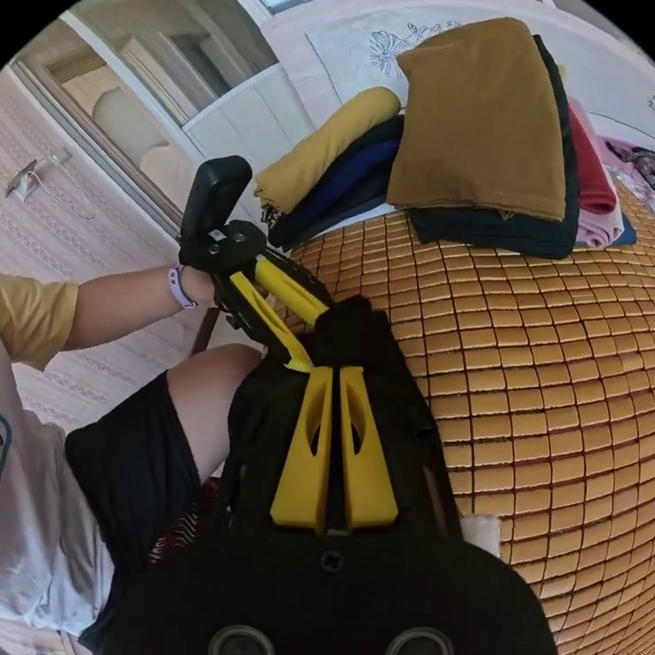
| estimated depth of the spot at pixel [254, 301] | 17.8 cm |
| depth to the spot at pixel [237, 296] | 18.0 cm |
| measured depth of the spot at pixel [409, 174] | 35.4 cm |
| the spot at pixel [282, 541] vs the spot at pixel [208, 238] nearer | the spot at pixel [282, 541] |
| the spot at pixel [300, 219] to the spot at pixel [409, 174] dist | 22.6 cm |
| the spot at pixel [300, 219] observed depth | 48.1 cm |
